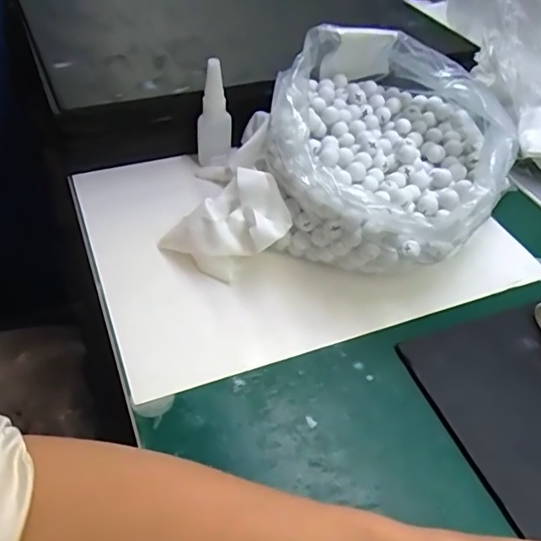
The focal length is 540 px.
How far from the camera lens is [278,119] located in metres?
0.442

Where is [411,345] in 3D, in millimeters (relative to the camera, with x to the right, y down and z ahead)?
(109, 58, 415)

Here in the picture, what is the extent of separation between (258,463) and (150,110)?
1.109ft

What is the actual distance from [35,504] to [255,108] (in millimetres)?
407

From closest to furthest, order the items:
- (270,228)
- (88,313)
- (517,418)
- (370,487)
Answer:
(370,487) < (517,418) < (270,228) < (88,313)

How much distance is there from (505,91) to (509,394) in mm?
341

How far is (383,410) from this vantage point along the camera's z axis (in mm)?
377

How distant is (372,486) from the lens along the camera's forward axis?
334mm

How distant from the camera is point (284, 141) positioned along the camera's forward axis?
0.431 metres

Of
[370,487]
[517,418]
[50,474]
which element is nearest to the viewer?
[50,474]

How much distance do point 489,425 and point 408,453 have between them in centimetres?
6.3

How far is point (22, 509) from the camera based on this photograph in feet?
0.893

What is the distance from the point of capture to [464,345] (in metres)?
0.415

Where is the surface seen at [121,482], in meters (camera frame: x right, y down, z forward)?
(-0.080, 0.113, 0.287)

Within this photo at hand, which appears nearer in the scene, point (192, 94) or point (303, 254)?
point (303, 254)

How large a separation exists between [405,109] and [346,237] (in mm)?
193

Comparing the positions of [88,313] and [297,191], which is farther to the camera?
[88,313]

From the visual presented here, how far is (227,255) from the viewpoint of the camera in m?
0.440

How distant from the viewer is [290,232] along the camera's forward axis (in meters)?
0.453

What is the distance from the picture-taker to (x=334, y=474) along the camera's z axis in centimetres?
34.1

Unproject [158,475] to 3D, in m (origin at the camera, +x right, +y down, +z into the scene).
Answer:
(-0.060, 0.110, 0.288)

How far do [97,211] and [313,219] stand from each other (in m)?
0.220

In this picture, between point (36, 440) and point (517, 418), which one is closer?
point (36, 440)
